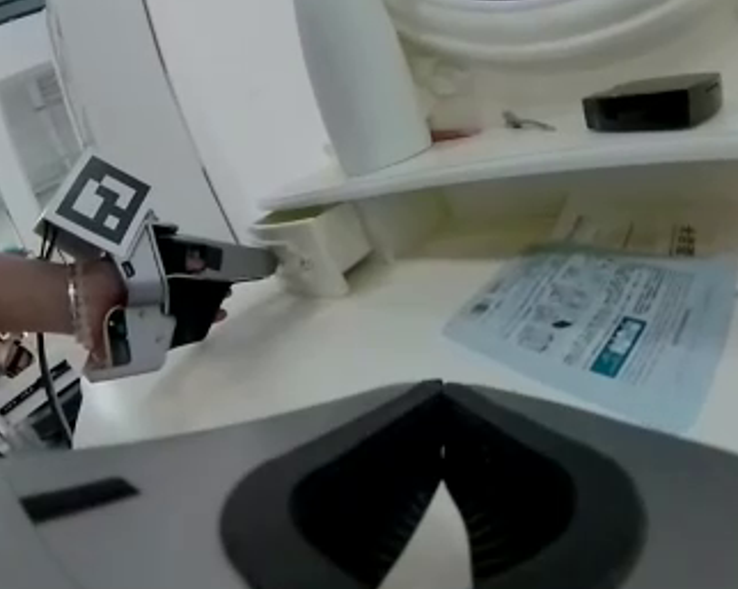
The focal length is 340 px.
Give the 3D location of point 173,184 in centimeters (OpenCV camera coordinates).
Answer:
(-56.8, -28.4, 93.6)

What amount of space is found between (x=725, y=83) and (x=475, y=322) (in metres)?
0.236

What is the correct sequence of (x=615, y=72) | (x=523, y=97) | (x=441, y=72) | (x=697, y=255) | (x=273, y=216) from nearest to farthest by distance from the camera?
(x=697, y=255), (x=615, y=72), (x=523, y=97), (x=441, y=72), (x=273, y=216)

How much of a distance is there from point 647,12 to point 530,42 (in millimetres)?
88

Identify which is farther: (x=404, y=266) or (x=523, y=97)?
(x=404, y=266)

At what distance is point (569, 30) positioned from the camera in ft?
0.542

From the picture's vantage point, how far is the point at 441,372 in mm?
196

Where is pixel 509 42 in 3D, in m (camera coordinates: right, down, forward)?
(0.099, -0.189, 0.201)

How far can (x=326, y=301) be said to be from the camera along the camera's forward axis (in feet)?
1.074

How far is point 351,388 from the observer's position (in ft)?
0.723

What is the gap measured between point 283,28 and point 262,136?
0.232 meters

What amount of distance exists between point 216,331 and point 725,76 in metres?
0.497

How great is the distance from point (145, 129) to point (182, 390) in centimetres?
88.5

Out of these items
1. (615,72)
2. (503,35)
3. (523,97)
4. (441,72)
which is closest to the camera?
(615,72)

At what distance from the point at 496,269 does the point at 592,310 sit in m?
0.091

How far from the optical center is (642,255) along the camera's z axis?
17.3 cm

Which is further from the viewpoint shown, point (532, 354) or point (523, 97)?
point (523, 97)

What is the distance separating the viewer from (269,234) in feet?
1.095

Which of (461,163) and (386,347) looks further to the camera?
(386,347)

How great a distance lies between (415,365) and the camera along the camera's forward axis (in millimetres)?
210

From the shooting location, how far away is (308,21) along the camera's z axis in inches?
9.33

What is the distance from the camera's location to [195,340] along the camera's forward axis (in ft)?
1.070

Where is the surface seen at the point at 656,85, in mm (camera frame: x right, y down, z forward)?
(152, -109, 121)
